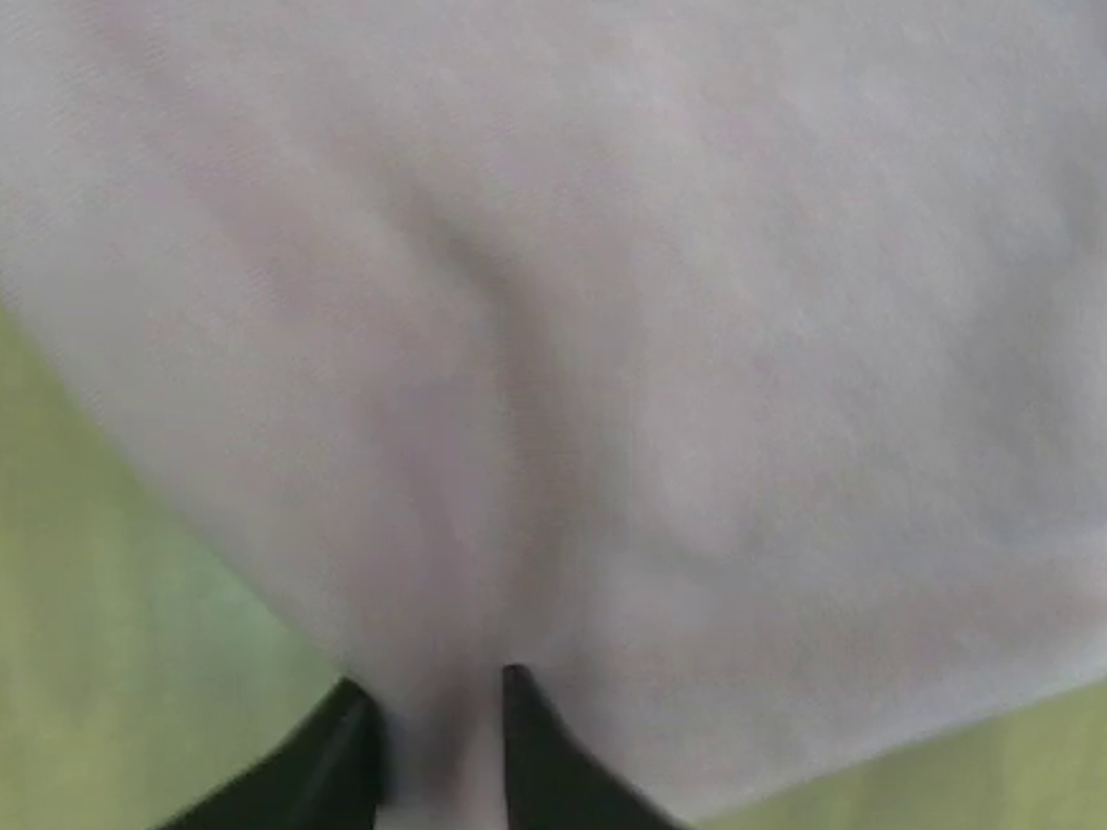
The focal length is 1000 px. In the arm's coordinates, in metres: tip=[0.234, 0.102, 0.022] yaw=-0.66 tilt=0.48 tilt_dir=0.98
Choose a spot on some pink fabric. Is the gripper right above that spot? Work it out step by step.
Pink fabric: pixel (750, 336)
Spot straight below the gripper: (437, 675)
Error right in the picture: about 0.043 m
Error up in the picture: about 0.051 m
Picture right, in the arm's axes = (cos(yaw), sin(yaw)) = (cos(-0.66), sin(-0.66)) = (0.790, -0.613)
Picture up, in the arm's axes = (-sin(yaw), cos(yaw)) = (0.613, 0.790)
Move = error right * picture right + error up * picture up = 0.043 * (0.790, -0.613) + 0.051 * (0.613, 0.790) = (0.065, 0.014) m
Target = tip + move = (0.234, 0.102) + (0.065, 0.014) = (0.299, 0.116) m
Distance to move = sqrt(0.065^2 + 0.014^2) = 0.066 m
Lined up (within 0.02 m)? 0.066 >= 0.02, so no
